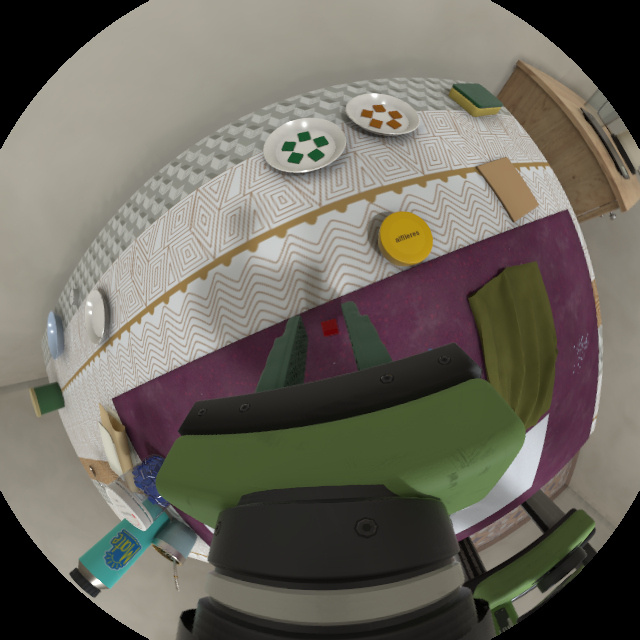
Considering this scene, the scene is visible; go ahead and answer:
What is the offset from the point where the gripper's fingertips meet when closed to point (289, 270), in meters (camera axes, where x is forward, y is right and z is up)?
(0.034, -0.035, 0.053)

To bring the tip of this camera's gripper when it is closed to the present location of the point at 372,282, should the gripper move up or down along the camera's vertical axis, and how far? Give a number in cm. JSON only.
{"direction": "up", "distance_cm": 3.9}

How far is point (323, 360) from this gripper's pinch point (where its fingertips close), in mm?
50

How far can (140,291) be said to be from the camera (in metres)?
0.24

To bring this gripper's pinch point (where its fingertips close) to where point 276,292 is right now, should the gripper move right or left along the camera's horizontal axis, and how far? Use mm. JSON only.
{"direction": "left", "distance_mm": 49}

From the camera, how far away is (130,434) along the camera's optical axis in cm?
25.7

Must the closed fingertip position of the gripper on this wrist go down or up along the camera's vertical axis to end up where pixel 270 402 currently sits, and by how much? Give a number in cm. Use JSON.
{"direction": "down", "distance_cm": 2.7}

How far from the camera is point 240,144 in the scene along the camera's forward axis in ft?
0.73

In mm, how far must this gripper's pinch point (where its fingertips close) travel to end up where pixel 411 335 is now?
92

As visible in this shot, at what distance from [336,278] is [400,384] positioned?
0.17 m

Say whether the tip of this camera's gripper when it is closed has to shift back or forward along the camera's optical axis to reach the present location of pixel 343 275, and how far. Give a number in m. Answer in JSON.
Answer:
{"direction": "forward", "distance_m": 0.029}

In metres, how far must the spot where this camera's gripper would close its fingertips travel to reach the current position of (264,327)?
0.07

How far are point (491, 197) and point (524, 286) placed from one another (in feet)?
0.40

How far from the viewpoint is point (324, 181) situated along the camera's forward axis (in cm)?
21.3

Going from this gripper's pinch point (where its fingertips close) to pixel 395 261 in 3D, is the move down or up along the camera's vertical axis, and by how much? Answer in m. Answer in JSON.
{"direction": "up", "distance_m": 0.056}

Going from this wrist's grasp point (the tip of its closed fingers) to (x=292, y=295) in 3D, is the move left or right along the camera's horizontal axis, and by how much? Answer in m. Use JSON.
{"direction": "left", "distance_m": 0.032}

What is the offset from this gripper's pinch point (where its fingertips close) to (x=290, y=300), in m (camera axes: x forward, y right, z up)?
(0.035, -0.034, 0.021)

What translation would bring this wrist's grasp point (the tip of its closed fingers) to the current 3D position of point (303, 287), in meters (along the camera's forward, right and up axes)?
(0.033, -0.020, 0.034)

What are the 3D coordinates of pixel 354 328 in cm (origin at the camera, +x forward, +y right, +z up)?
(12.9, 2.1, -0.5)

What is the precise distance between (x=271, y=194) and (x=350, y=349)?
0.637ft
